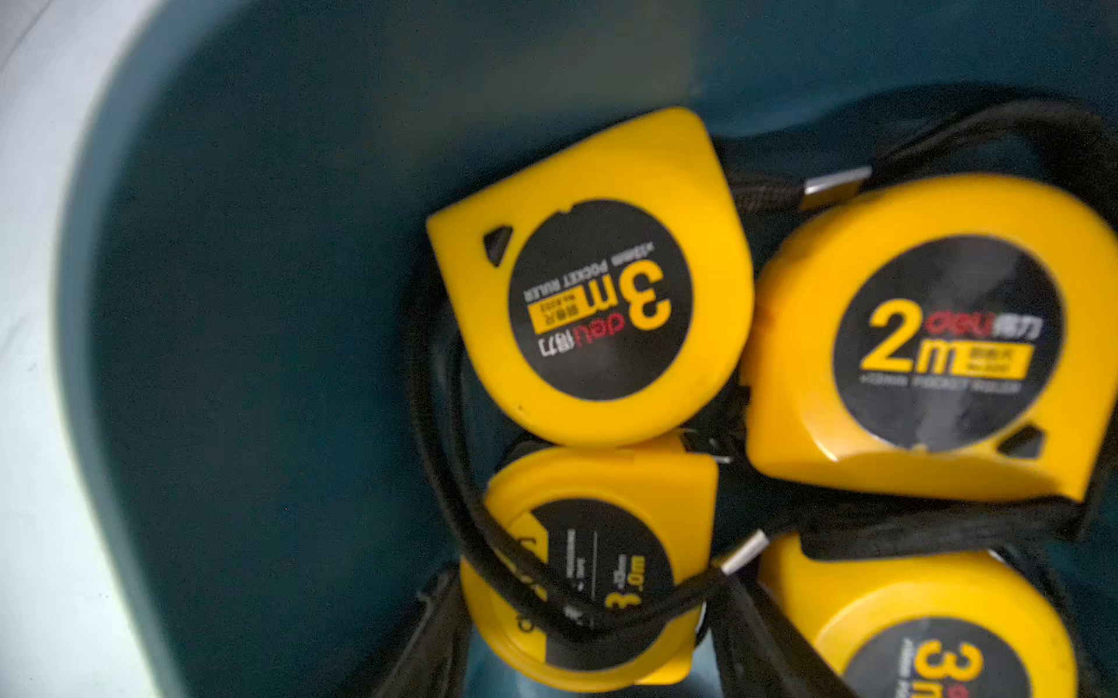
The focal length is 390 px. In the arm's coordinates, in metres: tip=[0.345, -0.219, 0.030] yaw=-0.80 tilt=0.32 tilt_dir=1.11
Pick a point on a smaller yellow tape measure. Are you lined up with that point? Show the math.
Smaller yellow tape measure: pixel (941, 626)
Going straight down, the gripper lands at: (574, 571)
Offset right in the picture ≈ 0.069 m
Offset up in the picture ≈ 0.005 m (as if seen from straight overhead; perspective puts the point's pixel below the landing spot)
Picture right, in the arm's axes = (cos(yaw), sin(yaw)) = (cos(-0.80), sin(-0.80)) = (0.697, -0.717)
Picture up, in the arm's axes = (-sin(yaw), cos(yaw)) = (0.717, 0.697)
Move = offset right × picture right + offset up × picture up = 0.069 × (0.697, -0.717) + 0.005 × (0.717, 0.697) = (0.052, -0.046) m
New position = tip + move = (0.345, -0.219) + (0.052, -0.046) = (0.397, -0.265) m
Distance to move = √(0.052² + (-0.046)²) = 0.069 m
Lined up (within 0.02 m)? 0.069 ≥ 0.02, so no
